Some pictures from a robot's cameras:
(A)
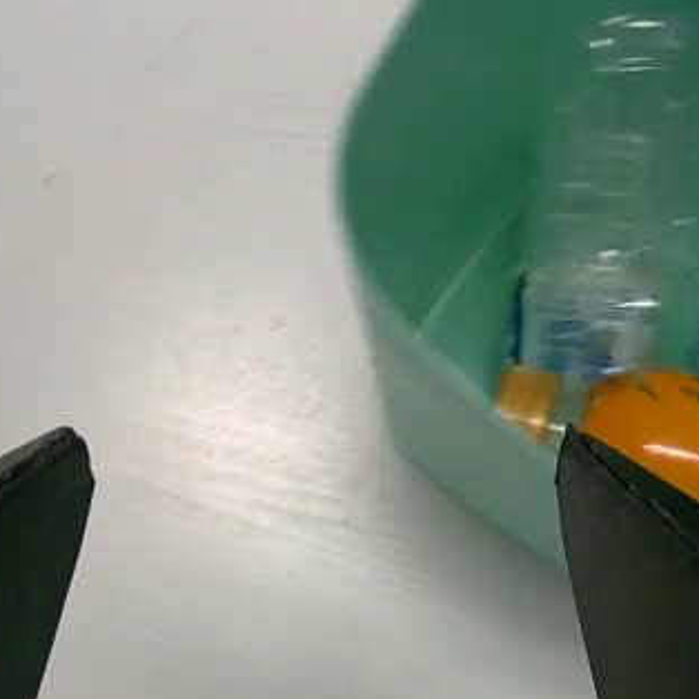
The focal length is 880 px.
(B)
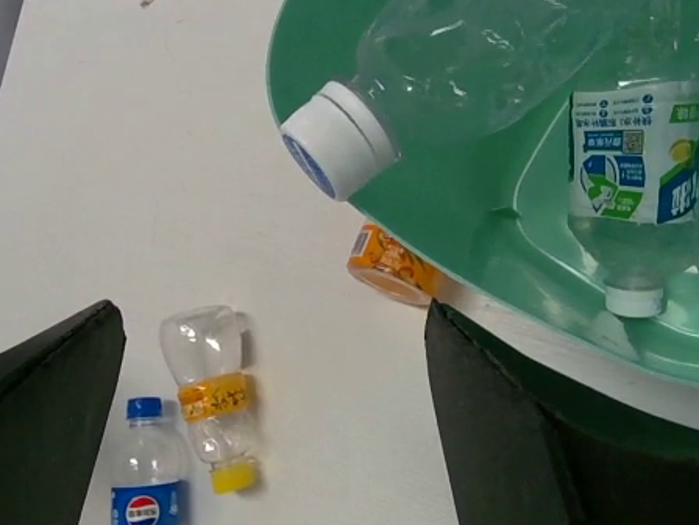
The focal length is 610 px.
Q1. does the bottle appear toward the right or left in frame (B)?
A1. Left.

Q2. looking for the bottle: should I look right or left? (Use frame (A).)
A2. Right.

